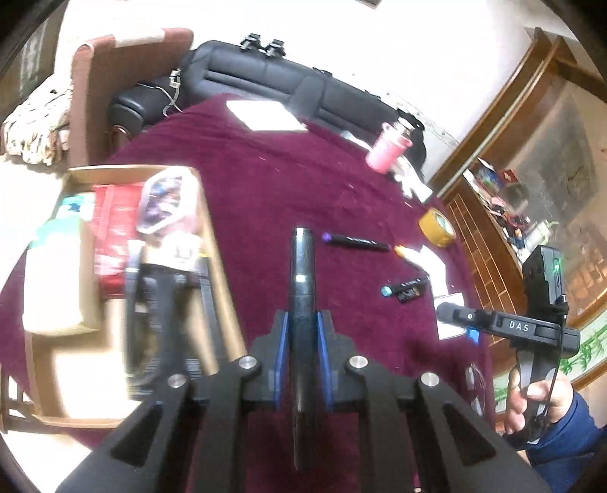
* **the spot at column 341, row 311 camera depth:** 30.8 cm
* **the spot at column 455, row 374 camera depth:** 32.1 cm
* **the spot at column 247, row 219 camera depth:** 33.4 cm
